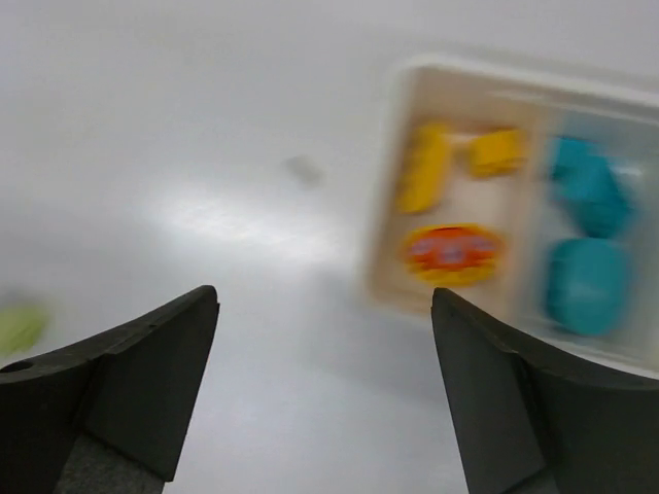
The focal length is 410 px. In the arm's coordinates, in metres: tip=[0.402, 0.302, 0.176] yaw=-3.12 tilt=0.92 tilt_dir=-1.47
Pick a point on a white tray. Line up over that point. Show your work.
White tray: pixel (474, 69)
Spot straight below the gripper: (354, 279)
Offset right in the image ≈ 0.069 m
Offset up in the image ≈ 0.113 m
Image right, in the arm's axes = (cos(yaw), sin(yaw)) = (cos(-3.12), sin(-3.12)) = (-1.000, -0.022)
Image up, in the arm's axes = (-sin(yaw), cos(yaw)) = (0.022, -1.000)
Move = offset right × image right + offset up × image up = 0.069 × (-1.000, -0.022) + 0.113 × (0.022, -1.000) = (-0.067, -0.115) m
Goal = tip + move = (0.402, 0.302) + (-0.067, -0.115) = (0.335, 0.187) m
Distance to move = √((-0.067)² + (-0.115)²) = 0.133 m
Already lined up (within 0.02 m)? 0.133 ≥ 0.02, so no
